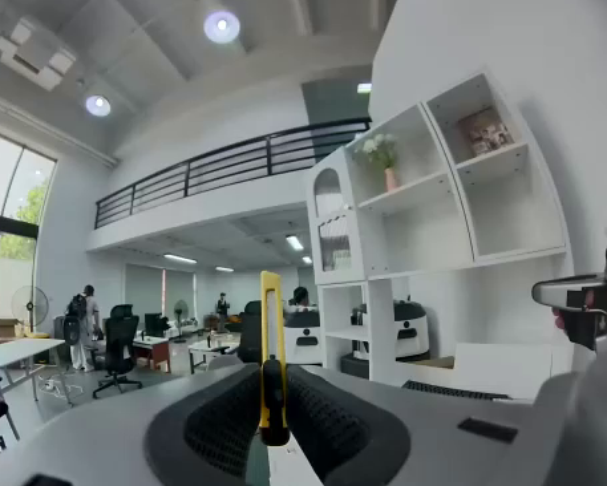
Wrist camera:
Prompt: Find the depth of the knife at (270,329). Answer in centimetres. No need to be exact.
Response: About 11 centimetres from the camera.

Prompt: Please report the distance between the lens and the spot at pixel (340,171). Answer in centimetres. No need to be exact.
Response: Maybe 96 centimetres.

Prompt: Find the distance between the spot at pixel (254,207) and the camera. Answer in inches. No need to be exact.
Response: Approximately 102 inches.

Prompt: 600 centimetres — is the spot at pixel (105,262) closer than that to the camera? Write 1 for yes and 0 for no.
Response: 1

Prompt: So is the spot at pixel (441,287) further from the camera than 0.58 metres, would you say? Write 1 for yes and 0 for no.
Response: 1

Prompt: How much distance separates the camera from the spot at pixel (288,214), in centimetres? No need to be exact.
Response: The camera is 332 centimetres from the spot at pixel (288,214).

